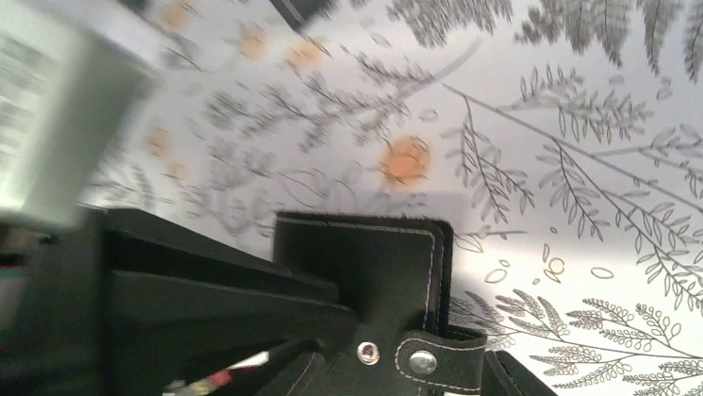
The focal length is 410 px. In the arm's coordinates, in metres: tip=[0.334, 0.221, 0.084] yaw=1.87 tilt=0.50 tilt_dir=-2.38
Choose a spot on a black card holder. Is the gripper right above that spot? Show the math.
Black card holder: at (384, 256)
Where the gripper would land: (451, 315)
Error right in the picture ≈ -0.024 m
Error up in the picture ≈ 0.023 m
Picture right, in the arm's axes = (cos(yaw), sin(yaw)) = (cos(1.87), sin(1.87)) = (-0.295, 0.956)
Picture up, in the arm's axes = (-sin(yaw), cos(yaw)) = (-0.956, -0.295)
Move = error right × picture right + error up × picture up = -0.024 × (-0.295, 0.956) + 0.023 × (-0.956, -0.295) = (-0.015, -0.030) m
Goal = tip + move = (0.334, 0.221) + (-0.015, -0.030) = (0.319, 0.191) m
Length of the move = √((-0.015)² + (-0.030)²) = 0.034 m
Lined up (within 0.02 m)? 0.034 ≥ 0.02, so no
